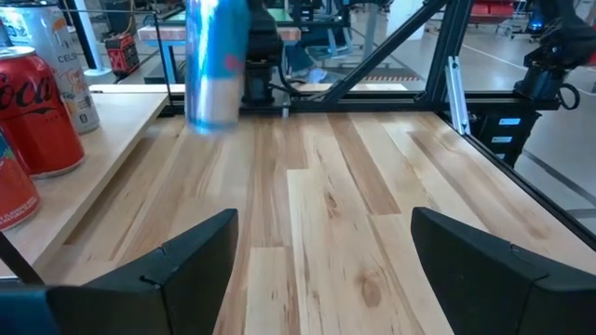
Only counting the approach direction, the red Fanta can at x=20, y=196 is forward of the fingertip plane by 5.4 inches.
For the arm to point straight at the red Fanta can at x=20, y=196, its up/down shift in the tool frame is 2.2 inches down.
